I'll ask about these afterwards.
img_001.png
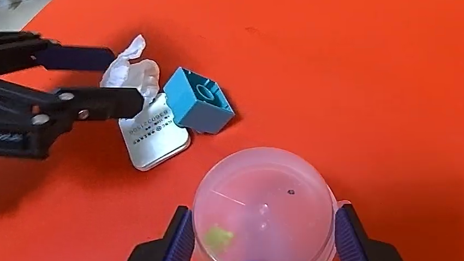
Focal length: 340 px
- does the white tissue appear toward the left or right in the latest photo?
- Left.
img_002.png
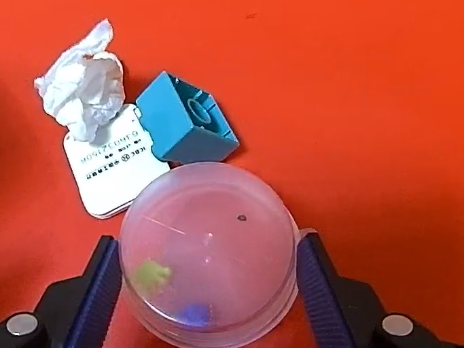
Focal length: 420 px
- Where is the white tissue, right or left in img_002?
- Left.
